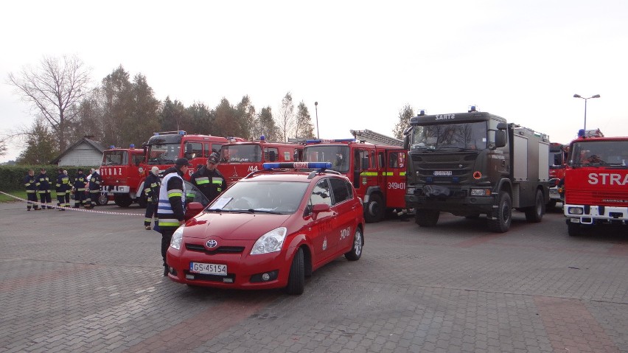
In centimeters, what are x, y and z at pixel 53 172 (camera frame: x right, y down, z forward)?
(-1877, -27, 3556)

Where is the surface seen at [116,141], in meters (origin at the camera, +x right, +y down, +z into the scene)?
(-25.56, -4.59, 64.00)

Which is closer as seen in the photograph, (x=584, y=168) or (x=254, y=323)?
(x=254, y=323)

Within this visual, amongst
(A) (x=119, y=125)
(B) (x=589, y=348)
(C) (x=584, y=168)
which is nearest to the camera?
(B) (x=589, y=348)

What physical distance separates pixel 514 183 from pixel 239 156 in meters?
9.14

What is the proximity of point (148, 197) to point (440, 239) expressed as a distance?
8.27 meters

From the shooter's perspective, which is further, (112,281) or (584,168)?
(584,168)

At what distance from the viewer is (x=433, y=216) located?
14.4 meters

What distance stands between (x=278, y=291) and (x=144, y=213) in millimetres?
13972

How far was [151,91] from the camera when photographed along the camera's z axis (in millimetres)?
65875

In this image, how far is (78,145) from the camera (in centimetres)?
5200

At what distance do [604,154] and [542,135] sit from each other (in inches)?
229

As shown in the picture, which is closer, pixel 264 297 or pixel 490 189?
pixel 264 297

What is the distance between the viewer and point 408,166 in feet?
44.5

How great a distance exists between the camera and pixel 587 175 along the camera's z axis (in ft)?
37.7

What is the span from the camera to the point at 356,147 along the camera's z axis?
14586mm

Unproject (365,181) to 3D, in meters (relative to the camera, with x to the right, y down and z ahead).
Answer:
(1.59, 0.16, 15.07)

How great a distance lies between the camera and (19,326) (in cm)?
523

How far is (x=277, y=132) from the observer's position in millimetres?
51344

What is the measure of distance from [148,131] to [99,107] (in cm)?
1400

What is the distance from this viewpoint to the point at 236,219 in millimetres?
6520

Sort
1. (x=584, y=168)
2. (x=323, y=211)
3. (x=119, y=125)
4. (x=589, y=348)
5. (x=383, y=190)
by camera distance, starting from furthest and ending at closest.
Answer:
(x=119, y=125)
(x=383, y=190)
(x=584, y=168)
(x=323, y=211)
(x=589, y=348)

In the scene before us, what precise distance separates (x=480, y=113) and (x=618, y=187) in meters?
3.50
